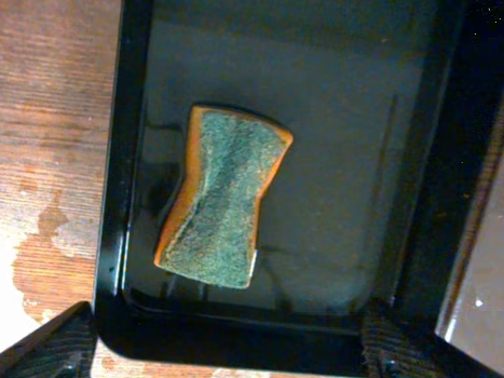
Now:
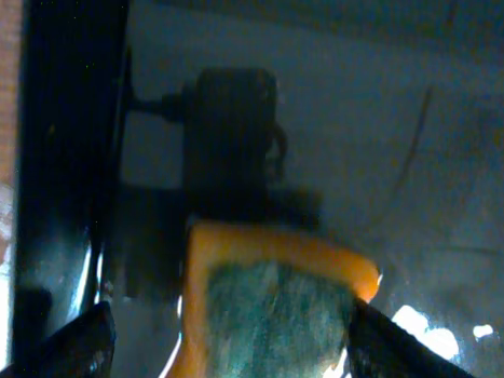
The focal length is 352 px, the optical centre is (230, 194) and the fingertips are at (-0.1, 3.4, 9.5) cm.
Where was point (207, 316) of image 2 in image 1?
[199, 139]
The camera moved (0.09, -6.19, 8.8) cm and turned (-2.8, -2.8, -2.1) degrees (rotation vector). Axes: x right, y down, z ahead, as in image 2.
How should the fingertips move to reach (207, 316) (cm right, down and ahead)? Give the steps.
Match in image 1: (199, 139)
Lens distortion: small
Without the rotation = (199, 139) rotated by (2.8, 2.8, 2.1) degrees = (218, 121)
Parallax in y = 121 - 316 = -195 px
Pixels from centre = 121 - 194 = -73 px
Depth = (focal length · move down - pixels from centre · move ahead) / parallax = (352 · (-6.19) - (-73) · 8.8) / (-195) = (-2178.88 - (-642.4)) / (-195) = -1536.48 / (-195) = 7.9 cm
Right of the camera = (x - centre x) · depth / focal length = (207 - 230) · 7.9 / 352 = -0.5 cm
Down from the camera = (y - centre y) · depth / focal length = (316 - 194) · 7.9 / 352 = 2.7 cm
From the fingertips = (right, down, depth) - fingertips = (-0.5, 2.7, 7.9) - (-0.1, 3.4, 9.5) = (-0.4, -0.7, -1.6) cm
Between the fingers? maybe
